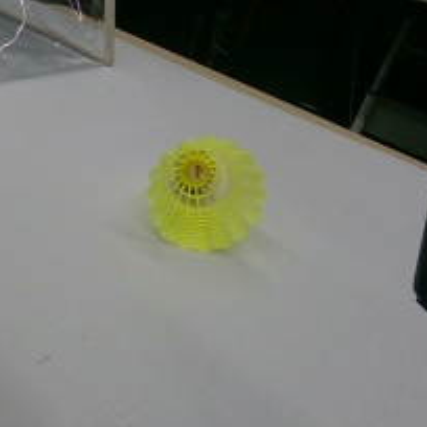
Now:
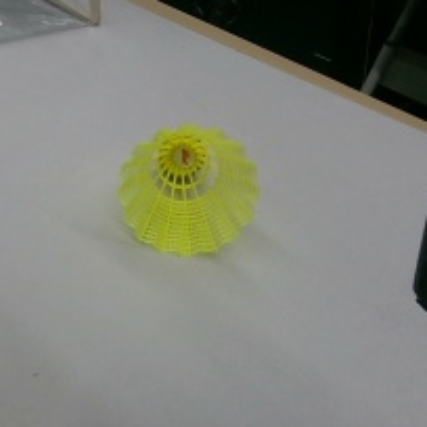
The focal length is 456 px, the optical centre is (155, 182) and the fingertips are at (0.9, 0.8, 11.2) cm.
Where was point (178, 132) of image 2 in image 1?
[196, 146]
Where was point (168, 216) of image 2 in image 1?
[185, 220]
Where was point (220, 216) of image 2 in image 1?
[231, 219]
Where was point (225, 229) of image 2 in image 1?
[235, 229]
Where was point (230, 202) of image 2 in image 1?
[239, 206]
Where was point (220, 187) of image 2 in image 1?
[230, 194]
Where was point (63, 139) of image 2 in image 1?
[89, 156]
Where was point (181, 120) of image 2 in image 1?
[198, 134]
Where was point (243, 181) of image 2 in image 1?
[251, 187]
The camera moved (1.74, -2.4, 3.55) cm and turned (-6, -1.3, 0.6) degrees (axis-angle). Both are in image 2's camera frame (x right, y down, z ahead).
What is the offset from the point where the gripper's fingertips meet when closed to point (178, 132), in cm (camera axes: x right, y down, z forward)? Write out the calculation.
In image 1: (196, 146)
Lens distortion: small
Corrected for the turn = (196, 146) rotated by (6, 1.3, -0.6) degrees = (206, 97)
Shift in y = 97 - 132 = -35 px
Pixels from centre = 97 - 182 = -85 px
Depth = (focal length * move down - pixels from centre * move ahead) / shift = (456 * (-2.4) - (-85) * 3.55) / (-35) = (-1094.4 - (-301.75)) / (-35) = -792.65 / (-35) = 22.6 cm
Right of the camera = (x - centre x) * depth / focal length = (178 - 155) * 22.6 / 456 = 1.1 cm
Down from the camera = (y - centre y) * depth / focal length = (132 - 182) * 22.6 / 456 = -2.5 cm
Offset = (right, down, depth) - fingertips = (1.1, -2.5, 22.6) - (0.9, 0.8, 11.2) = (0.2, -3.3, 11.4) cm
Would closing now pinch that exact spot? no
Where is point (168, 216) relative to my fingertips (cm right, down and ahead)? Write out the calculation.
In image 1: (185, 220)
Lens distortion: small
Corrected for the turn = (185, 220) rotated by (6, 1.3, -0.6) degrees = (195, 172)
Shift in y = 172 - 216 = -44 px
Pixels from centre = 172 - 182 = -10 px
Depth = (focal length * move down - pixels from centre * move ahead) / shift = (456 * (-2.4) - (-10) * 3.55) / (-44) = (-1094.4 - (-35.5)) / (-44) = -1058.9 / (-44) = 24.1 cm
Right of the camera = (x - centre x) * depth / focal length = (168 - 155) * 24.1 / 456 = 0.7 cm
Down from the camera = (y - centre y) * depth / focal length = (216 - 182) * 24.1 / 456 = 1.8 cm
Offset = (right, down, depth) - fingertips = (0.7, 1.8, 24.1) - (0.9, 0.8, 11.2) = (-0.2, 1.0, 12.9) cm
Would closing now pinch that exact spot? no
